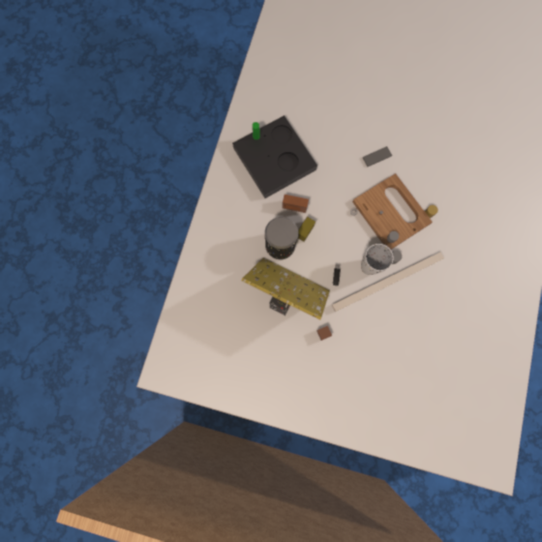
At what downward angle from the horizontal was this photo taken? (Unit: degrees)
about 78°

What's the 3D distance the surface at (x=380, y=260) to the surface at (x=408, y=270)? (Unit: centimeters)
about 7.2 centimetres

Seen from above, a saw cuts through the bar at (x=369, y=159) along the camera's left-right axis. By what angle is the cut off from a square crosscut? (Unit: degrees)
about 64°

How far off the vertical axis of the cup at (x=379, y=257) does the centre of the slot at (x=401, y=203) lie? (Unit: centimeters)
about 17.7 centimetres

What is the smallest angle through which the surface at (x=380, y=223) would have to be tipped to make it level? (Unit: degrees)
about 0°

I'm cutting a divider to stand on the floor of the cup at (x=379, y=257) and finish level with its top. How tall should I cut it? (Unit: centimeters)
about 9.4 centimetres

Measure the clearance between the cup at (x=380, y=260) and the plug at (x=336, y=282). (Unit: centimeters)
about 4.8 centimetres

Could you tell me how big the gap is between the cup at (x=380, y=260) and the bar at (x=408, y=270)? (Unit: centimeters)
about 2.1 centimetres

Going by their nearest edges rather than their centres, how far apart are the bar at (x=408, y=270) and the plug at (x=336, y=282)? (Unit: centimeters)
about 3.5 centimetres

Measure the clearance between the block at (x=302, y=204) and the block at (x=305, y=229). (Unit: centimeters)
about 2.1 centimetres

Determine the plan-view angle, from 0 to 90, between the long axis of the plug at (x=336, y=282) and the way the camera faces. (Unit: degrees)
about 7°

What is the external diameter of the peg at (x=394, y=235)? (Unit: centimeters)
about 2.3 centimetres

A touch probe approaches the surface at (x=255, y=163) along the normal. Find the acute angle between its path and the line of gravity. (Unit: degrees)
about 0°

